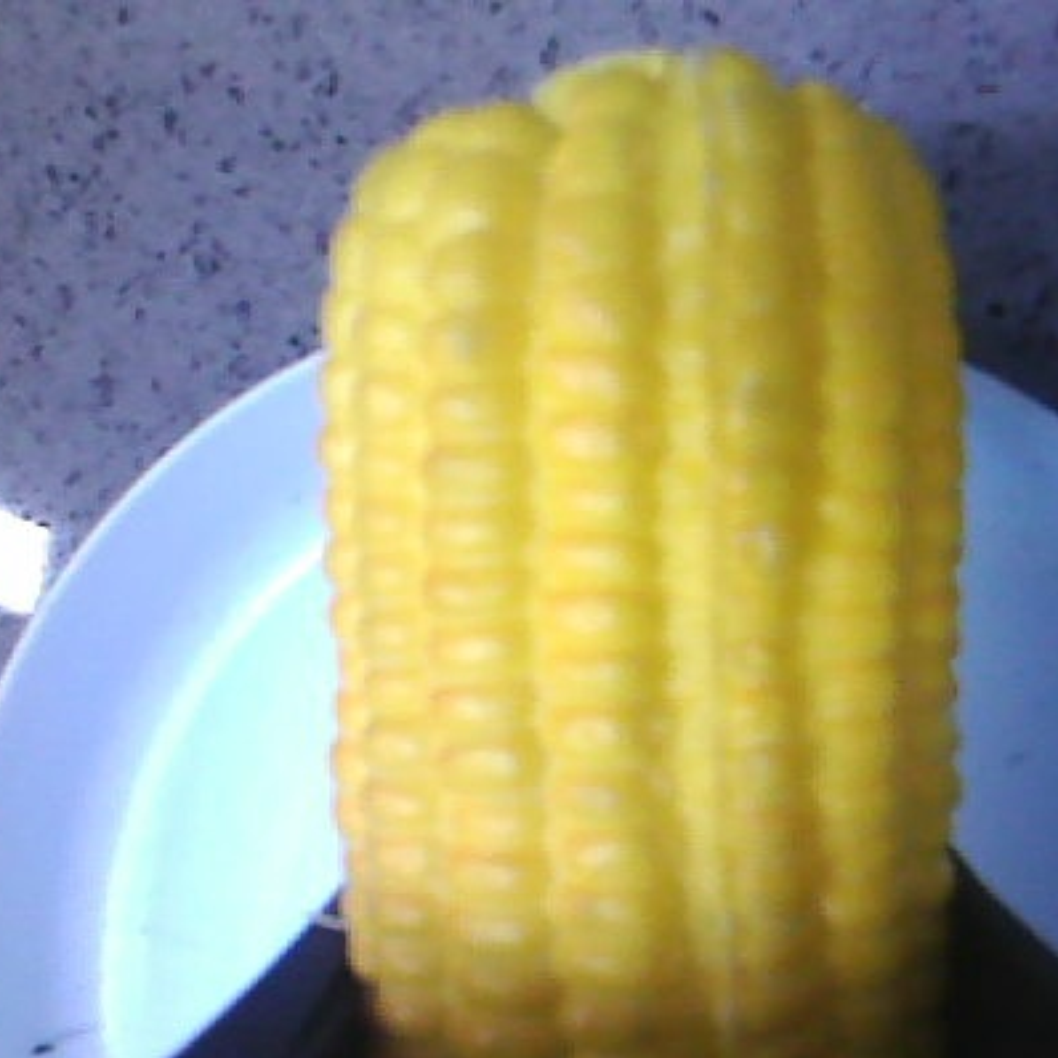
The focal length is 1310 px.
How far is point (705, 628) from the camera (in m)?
0.093
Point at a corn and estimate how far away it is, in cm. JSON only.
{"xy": [644, 373], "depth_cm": 9.3}
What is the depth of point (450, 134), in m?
0.100
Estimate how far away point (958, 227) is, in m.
0.158
